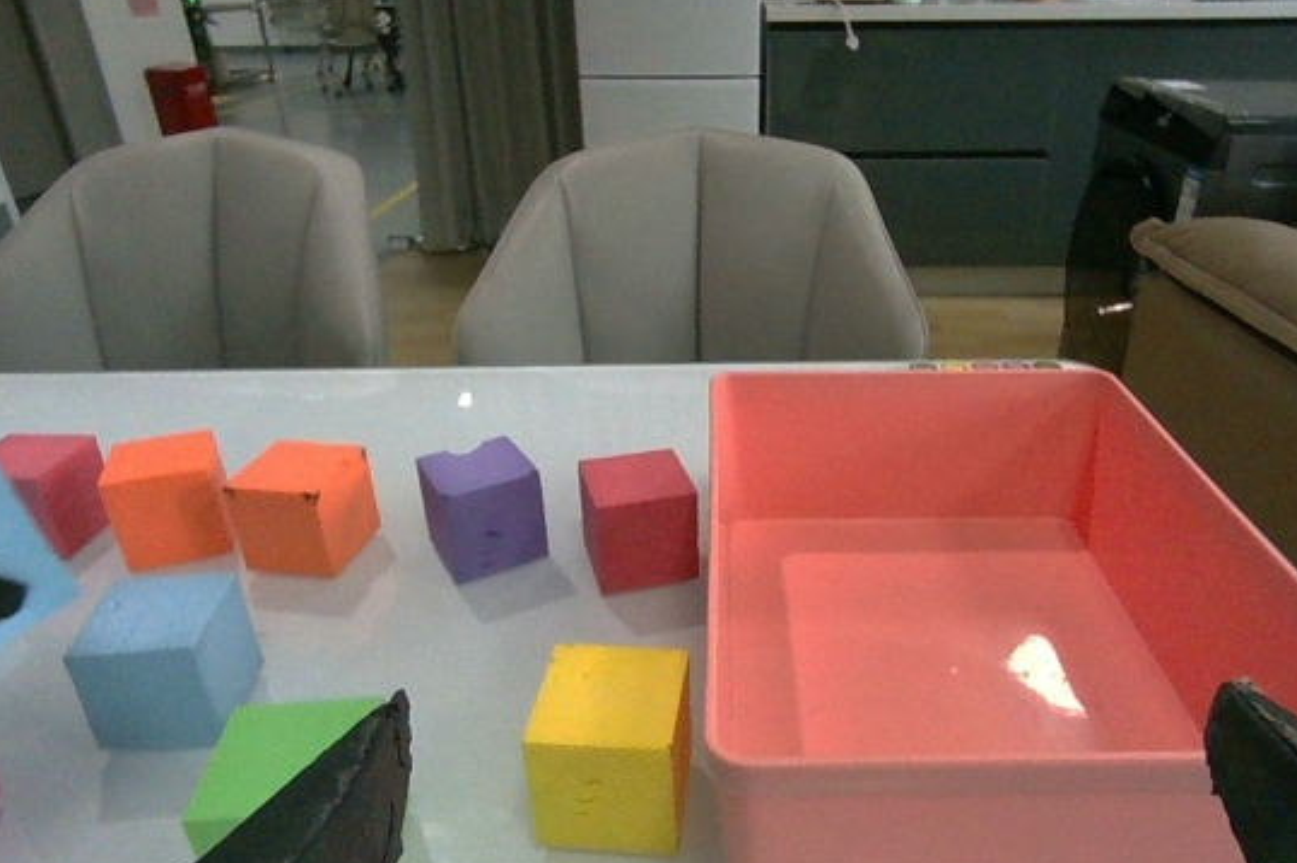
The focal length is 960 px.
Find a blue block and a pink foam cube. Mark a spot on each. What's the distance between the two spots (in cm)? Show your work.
Blue block: pixel (162, 664), depth ≈ 43.7 cm
Pink foam cube: pixel (49, 466), depth ≈ 59.3 cm
Gap in the image plane ≈ 18.5 cm
Depth gap = 59.3 − 43.7 = 15.6 cm
Straight-line distance = √(gap in the image plane² + depth gap²) = √(18.5² + 15.6²) = 24.2 cm
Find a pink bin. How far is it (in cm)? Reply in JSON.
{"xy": [987, 596], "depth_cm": 55.8}
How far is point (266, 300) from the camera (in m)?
1.043
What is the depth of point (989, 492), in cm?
62.1
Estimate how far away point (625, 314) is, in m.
1.077
